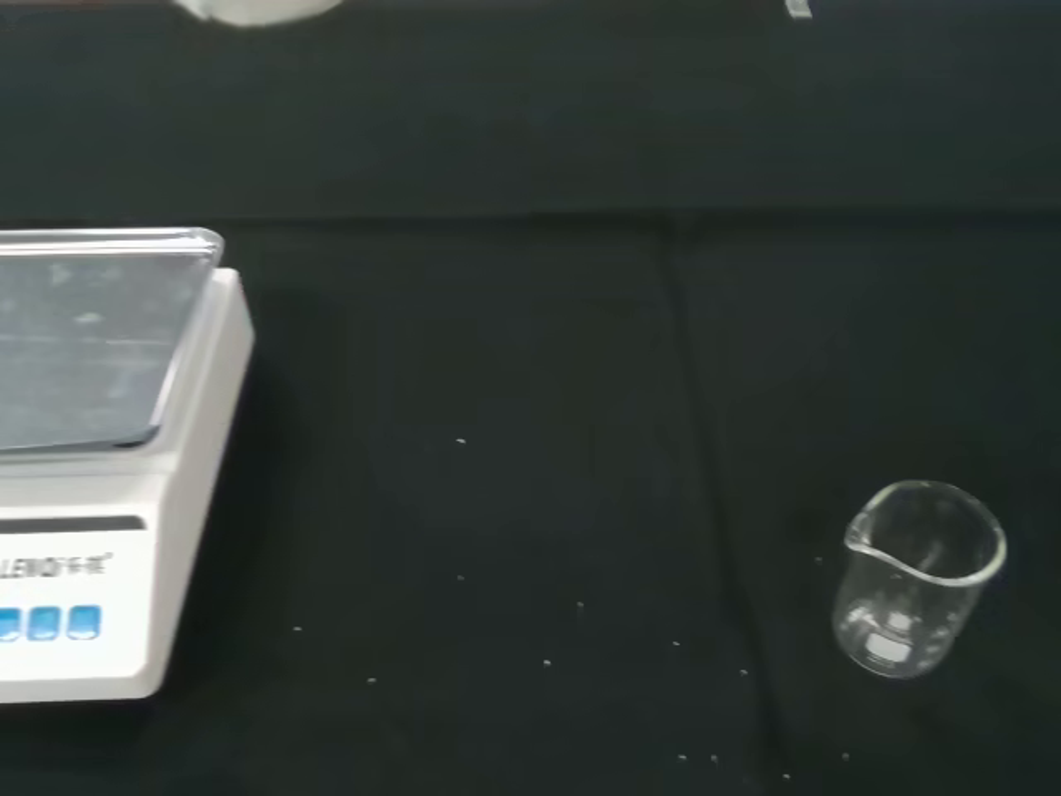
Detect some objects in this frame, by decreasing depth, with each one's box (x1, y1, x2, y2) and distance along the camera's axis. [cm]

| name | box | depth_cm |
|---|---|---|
| white digital scale | [0, 229, 254, 703] | 47.3 |
| clear glass beaker | [834, 481, 1006, 678] | 43.8 |
| white object | [865, 633, 910, 663] | 43.5 |
| white object | [0, 269, 254, 703] | 42.2 |

